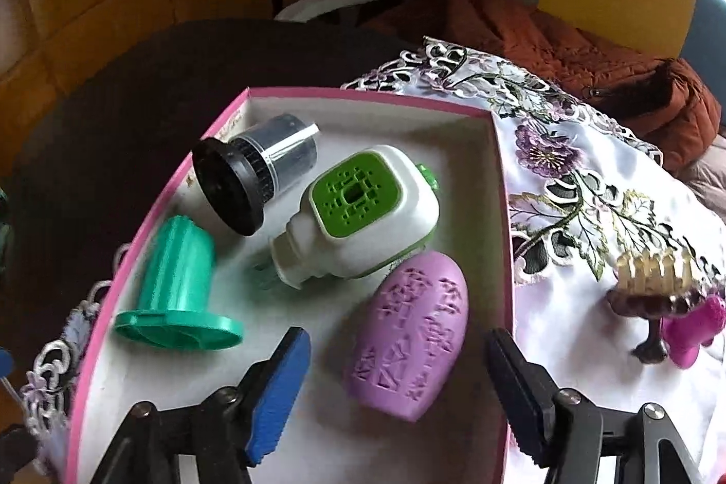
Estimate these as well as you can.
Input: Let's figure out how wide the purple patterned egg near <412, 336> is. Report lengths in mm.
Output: 40 mm
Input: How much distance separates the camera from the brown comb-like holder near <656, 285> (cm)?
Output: 12.2 cm
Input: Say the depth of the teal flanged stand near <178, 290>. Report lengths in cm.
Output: 11.4 cm
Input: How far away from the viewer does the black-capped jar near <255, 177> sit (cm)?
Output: 13.5 cm
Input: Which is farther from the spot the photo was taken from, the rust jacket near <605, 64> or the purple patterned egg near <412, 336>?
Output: The rust jacket
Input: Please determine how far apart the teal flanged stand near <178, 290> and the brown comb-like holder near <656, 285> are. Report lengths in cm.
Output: 23.0 cm
